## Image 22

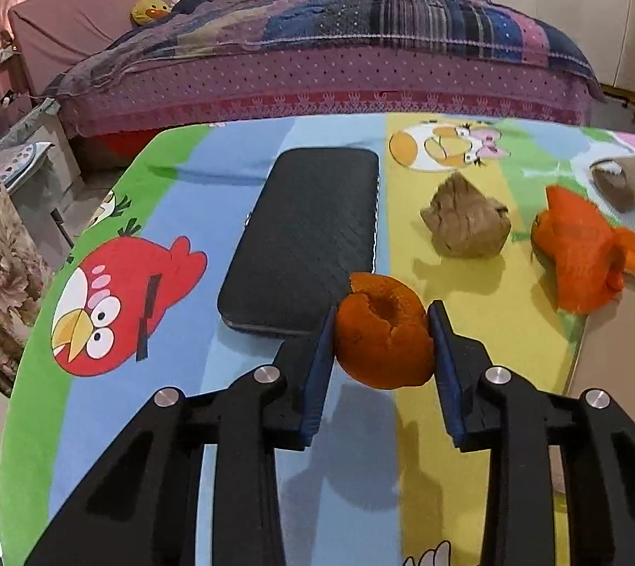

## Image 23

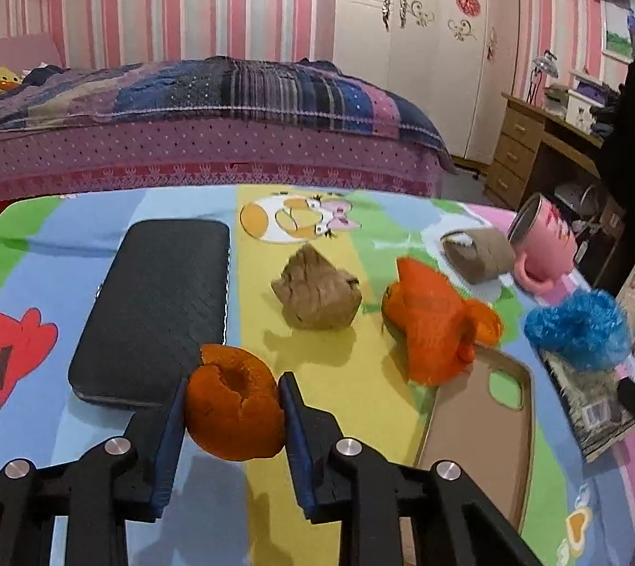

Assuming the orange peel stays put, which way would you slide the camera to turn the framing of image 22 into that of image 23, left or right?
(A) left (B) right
B
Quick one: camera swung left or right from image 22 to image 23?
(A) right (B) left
A
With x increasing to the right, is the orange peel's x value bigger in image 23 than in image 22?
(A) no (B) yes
A
